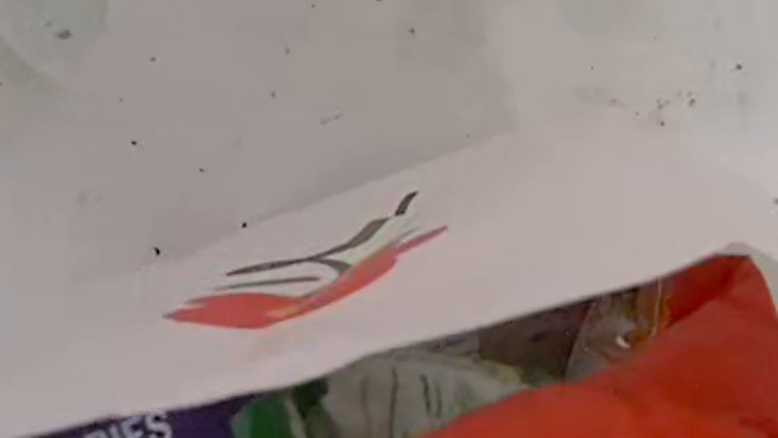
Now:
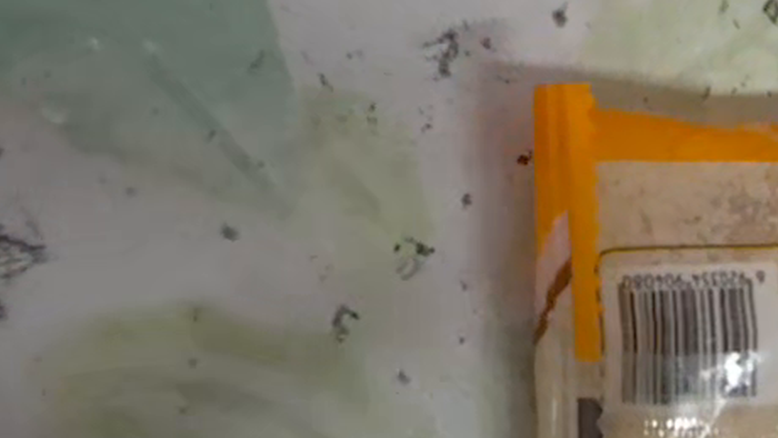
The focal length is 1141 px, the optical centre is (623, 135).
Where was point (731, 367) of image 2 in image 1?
out of view
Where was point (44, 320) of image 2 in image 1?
out of view
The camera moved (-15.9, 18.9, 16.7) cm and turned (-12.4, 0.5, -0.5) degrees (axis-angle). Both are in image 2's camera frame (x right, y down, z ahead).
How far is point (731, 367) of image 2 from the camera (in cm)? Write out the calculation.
Same point in image 1: out of view, so can't triangulate
Depth ≈ 14.7 cm
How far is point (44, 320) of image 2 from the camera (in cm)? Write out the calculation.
Same point in image 1: out of view, so can't triangulate
Depth ≈ 12.8 cm
